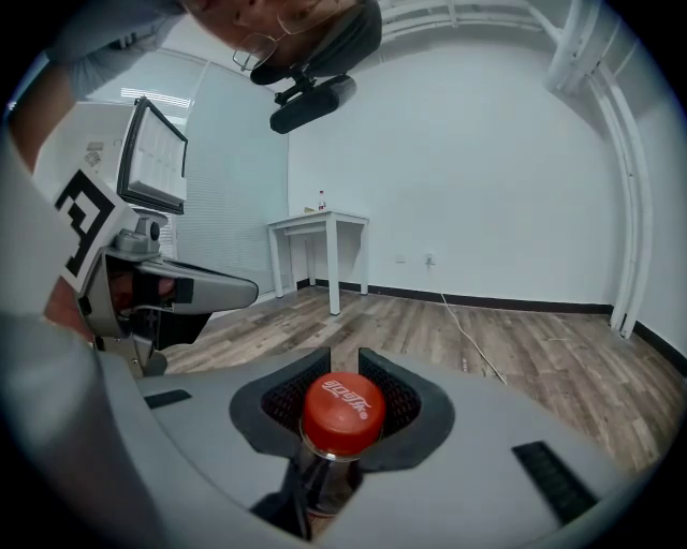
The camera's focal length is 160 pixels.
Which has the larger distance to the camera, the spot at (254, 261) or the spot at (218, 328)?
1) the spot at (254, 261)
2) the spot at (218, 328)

1)

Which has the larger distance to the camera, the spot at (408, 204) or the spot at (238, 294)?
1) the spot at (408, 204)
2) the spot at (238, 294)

1)

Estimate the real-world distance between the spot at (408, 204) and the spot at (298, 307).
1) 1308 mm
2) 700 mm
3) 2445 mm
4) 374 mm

1)

